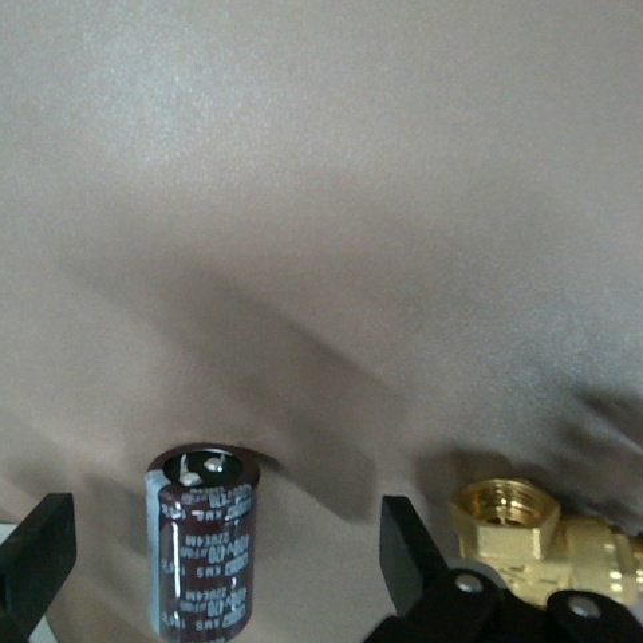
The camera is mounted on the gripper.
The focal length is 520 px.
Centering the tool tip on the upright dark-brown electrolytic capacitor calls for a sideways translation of 0.004 m left.
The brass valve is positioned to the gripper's right.
